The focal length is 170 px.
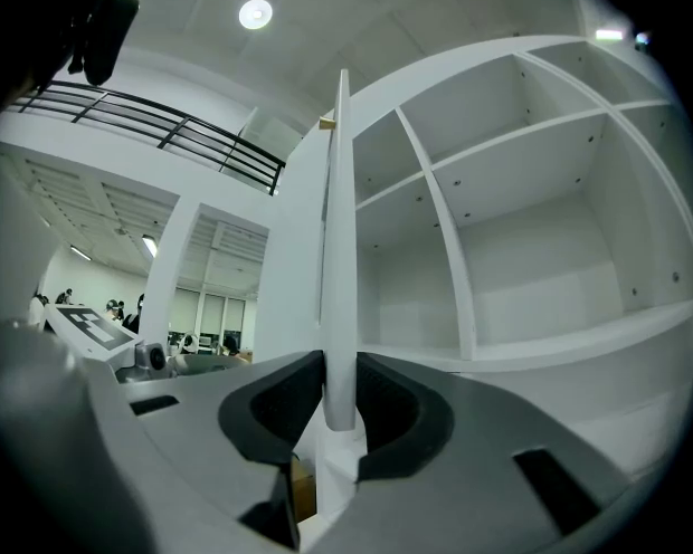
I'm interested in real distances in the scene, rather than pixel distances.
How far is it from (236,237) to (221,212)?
0.813 metres

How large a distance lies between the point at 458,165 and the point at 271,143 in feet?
14.452

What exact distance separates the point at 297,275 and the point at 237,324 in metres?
6.096

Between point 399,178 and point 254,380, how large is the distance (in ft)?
2.372

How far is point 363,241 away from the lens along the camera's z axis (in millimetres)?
512

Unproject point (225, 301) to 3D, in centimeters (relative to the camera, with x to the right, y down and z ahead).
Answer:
(-435.9, 89.1, 528.6)

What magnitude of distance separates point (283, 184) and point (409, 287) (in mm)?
2153

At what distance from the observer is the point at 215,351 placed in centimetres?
475.8

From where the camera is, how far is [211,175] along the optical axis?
4.225 feet

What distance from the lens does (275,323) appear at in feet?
3.685

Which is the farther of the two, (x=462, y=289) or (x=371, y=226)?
(x=371, y=226)

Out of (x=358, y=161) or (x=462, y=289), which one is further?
(x=358, y=161)

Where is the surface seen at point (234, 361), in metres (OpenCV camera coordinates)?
(-0.668, 0.511, 0.842)

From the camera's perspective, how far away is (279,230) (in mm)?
1505

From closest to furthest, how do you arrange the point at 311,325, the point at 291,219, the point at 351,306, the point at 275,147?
the point at 351,306 → the point at 311,325 → the point at 291,219 → the point at 275,147

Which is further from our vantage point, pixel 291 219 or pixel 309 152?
pixel 309 152

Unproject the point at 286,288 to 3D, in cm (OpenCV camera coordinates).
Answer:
(-40.3, 8.0, 110.3)

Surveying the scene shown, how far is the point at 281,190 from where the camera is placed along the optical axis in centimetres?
192.3

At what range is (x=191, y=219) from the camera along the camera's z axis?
3.779 ft

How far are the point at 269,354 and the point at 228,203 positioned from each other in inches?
58.68

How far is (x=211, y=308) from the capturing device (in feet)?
16.065

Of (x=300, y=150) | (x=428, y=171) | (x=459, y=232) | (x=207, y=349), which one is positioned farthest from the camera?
(x=207, y=349)

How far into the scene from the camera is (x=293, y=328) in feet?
3.038
